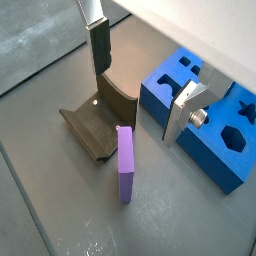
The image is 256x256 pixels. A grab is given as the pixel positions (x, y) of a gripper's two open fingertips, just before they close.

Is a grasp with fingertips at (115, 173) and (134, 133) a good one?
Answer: No

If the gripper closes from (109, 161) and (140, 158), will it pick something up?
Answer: Yes

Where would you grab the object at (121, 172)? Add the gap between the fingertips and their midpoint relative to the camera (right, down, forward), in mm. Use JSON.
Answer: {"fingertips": [[111, 162], [139, 161]], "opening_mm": 41, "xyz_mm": [0, 38, 233]}

